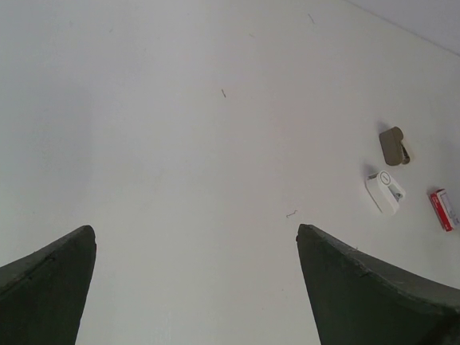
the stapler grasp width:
4.5 centimetres
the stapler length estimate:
6.4 centimetres
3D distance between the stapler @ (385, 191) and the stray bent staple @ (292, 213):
17.1 centimetres
